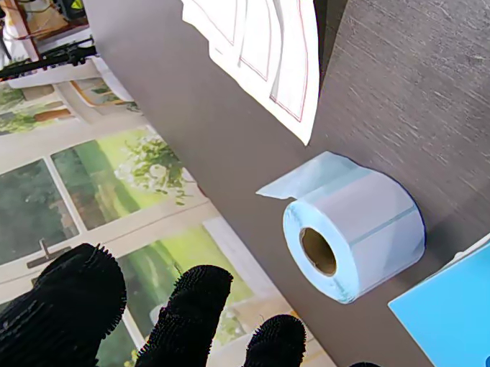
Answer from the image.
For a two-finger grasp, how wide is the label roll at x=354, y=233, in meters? 0.099 m or so.
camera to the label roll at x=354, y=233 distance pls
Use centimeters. Roughly 26.5 cm.
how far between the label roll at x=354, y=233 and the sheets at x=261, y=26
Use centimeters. Around 19.4 cm.
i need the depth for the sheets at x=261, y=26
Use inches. 13.0 in, roughly.
